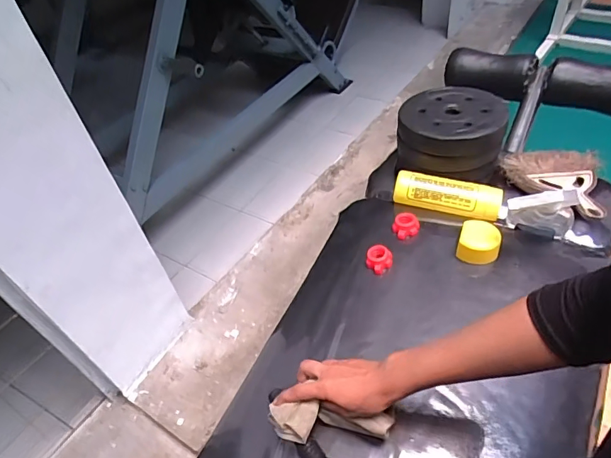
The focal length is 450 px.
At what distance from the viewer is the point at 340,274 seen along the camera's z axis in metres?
0.710

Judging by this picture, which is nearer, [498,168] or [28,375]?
[498,168]

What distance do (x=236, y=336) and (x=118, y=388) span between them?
1.133ft

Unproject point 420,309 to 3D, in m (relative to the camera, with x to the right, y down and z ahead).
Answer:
(0.165, 0.115, 0.643)

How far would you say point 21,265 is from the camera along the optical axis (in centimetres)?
89.4

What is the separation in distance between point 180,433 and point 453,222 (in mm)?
877

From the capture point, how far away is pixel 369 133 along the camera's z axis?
1.987 metres

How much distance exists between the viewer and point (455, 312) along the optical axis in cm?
63.5

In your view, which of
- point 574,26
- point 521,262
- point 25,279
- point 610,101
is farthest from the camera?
point 574,26

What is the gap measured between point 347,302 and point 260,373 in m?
0.164

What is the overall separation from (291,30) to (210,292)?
139.2cm

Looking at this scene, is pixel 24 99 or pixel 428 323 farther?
pixel 24 99

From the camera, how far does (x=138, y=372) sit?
1.267 meters

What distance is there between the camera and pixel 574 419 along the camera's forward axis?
21.92 inches

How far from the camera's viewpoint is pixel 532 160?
2.664ft

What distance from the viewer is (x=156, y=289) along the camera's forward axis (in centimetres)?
122.5

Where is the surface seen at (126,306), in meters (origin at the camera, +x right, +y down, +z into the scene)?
(-0.463, 0.201, 1.165)

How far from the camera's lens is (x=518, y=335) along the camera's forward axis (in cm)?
38.6

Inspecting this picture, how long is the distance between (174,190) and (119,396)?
1303 millimetres

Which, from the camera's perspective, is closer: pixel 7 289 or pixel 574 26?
pixel 7 289

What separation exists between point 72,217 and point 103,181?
9.9 cm

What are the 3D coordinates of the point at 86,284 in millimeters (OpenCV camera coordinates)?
(-505, 127, 1041)

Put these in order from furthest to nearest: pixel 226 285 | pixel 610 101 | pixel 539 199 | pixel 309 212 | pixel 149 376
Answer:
1. pixel 309 212
2. pixel 226 285
3. pixel 149 376
4. pixel 610 101
5. pixel 539 199
